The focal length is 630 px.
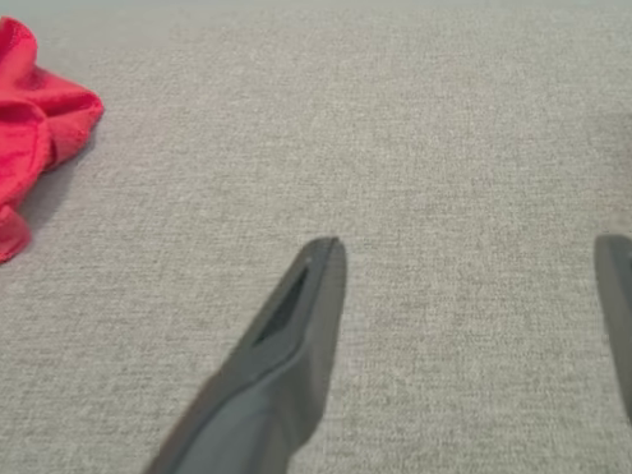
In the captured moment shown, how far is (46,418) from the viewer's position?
0.651 ft

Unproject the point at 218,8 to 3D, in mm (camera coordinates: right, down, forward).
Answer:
(-61, -148, 429)

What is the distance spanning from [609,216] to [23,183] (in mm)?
209

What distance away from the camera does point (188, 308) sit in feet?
0.711

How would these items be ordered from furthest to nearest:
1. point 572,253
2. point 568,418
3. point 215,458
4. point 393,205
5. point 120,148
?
point 120,148, point 393,205, point 572,253, point 568,418, point 215,458

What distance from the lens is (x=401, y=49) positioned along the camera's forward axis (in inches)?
13.31

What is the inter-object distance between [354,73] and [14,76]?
0.150 m

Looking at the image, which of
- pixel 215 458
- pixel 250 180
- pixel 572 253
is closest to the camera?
pixel 215 458

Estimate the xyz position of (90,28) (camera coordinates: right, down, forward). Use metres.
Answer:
(-0.134, -0.127, 0.421)

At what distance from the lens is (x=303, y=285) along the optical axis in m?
0.096

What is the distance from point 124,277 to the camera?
232 mm

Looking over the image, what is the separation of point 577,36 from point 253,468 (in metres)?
0.323

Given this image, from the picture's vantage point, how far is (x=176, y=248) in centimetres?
23.8

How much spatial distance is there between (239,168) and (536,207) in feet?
0.396

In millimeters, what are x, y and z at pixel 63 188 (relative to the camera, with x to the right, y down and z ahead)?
(-97, -20, 279)

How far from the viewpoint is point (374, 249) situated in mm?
219

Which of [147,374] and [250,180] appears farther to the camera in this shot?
[250,180]

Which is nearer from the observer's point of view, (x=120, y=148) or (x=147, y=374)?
(x=147, y=374)

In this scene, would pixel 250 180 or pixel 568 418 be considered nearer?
pixel 568 418

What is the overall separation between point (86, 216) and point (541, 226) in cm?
16.9

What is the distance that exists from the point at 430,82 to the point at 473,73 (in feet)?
0.074

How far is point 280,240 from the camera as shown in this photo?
0.756ft

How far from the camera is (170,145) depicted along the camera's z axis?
290 millimetres
